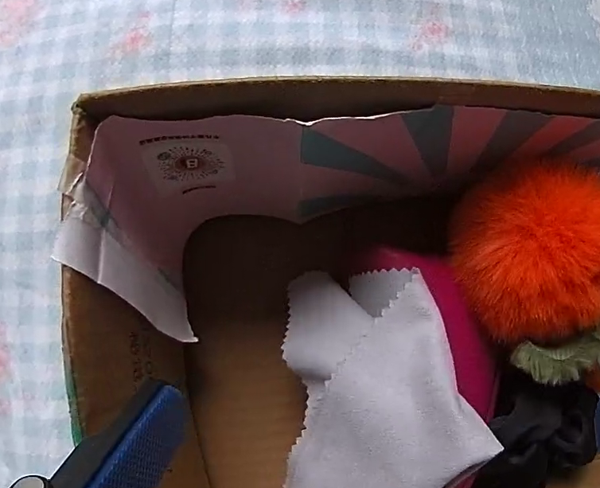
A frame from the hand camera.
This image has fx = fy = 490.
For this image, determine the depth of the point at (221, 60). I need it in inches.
approximately 9.3in
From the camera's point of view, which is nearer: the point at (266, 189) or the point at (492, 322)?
the point at (492, 322)
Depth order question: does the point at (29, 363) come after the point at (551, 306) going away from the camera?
yep
